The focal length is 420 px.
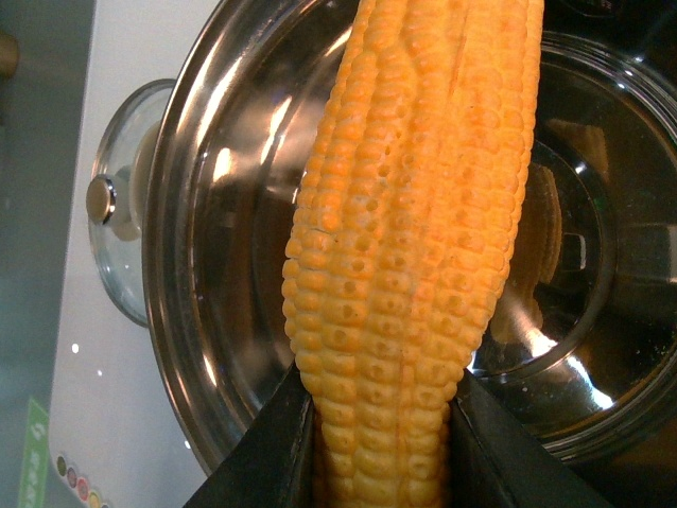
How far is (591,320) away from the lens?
17.7 cm

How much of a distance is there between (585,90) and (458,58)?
4.67 inches

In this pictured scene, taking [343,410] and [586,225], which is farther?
[586,225]

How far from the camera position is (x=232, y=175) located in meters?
0.19

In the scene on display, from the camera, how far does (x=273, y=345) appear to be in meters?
0.20

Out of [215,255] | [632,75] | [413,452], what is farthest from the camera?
[215,255]

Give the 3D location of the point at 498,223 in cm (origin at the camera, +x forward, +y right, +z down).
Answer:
(7.6, 2.9, -0.5)

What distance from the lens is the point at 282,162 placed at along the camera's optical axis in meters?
0.20

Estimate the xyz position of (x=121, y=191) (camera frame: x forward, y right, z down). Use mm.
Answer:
(353, -182, -52)

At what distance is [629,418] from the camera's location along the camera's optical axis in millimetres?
157

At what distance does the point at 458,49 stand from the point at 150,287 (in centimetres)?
15.7

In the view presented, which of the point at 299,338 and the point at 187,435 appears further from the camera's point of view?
the point at 187,435

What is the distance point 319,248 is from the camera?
0.254 feet

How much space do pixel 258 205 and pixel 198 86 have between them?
0.06 m

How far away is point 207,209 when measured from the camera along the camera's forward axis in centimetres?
19.1

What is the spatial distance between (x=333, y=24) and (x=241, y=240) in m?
0.10

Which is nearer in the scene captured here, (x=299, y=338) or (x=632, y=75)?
(x=299, y=338)

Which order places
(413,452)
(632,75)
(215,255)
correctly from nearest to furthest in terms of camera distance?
(413,452)
(632,75)
(215,255)

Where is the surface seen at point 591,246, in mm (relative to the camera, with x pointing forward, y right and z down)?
(179, 108, -3)

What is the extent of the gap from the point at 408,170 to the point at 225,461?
2.20 inches

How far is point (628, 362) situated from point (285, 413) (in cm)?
15.7

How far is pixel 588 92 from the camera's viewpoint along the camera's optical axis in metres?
0.16

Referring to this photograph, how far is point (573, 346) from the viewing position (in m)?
0.18
